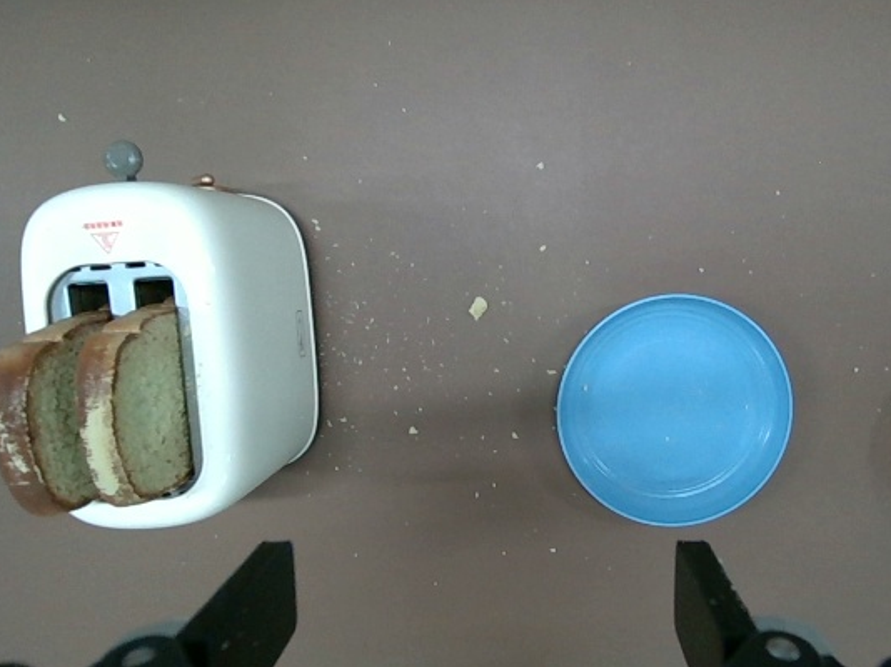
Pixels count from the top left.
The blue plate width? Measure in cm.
19.6 centimetres.
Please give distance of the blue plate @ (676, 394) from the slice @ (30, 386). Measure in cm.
44.8 centimetres.
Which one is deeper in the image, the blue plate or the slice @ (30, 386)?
The blue plate.
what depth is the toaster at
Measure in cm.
39.3 centimetres.
